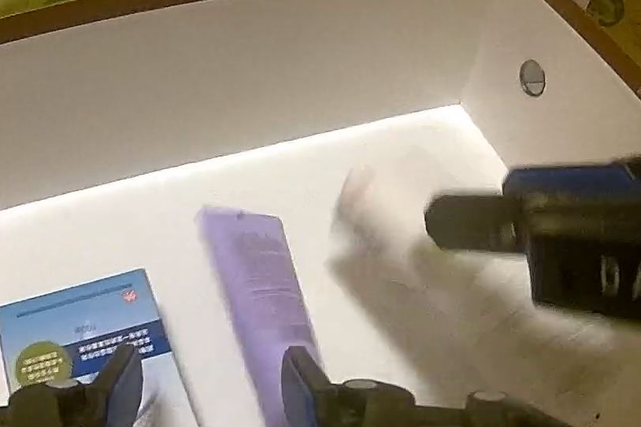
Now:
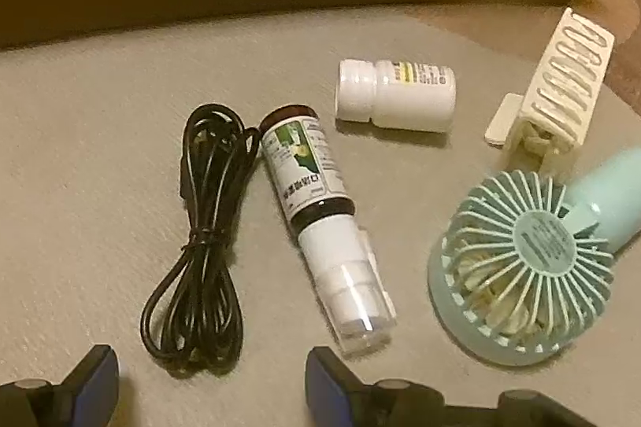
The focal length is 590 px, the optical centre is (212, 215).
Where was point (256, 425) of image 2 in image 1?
out of view
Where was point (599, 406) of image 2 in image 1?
out of view
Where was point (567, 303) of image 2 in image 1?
out of view
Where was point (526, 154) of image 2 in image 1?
out of view
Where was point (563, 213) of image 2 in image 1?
out of view
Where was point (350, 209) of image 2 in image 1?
out of view
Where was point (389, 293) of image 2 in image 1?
out of view
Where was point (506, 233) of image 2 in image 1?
out of view
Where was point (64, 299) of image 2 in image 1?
out of view
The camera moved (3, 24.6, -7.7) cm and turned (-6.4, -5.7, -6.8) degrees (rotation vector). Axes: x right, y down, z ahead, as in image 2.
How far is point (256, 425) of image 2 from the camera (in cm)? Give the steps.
Same point in image 1: out of view, so can't triangulate
Estimated depth ~ 18.0 cm
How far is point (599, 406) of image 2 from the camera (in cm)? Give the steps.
Same point in image 1: out of view, so can't triangulate
Estimated depth ~ 17.5 cm
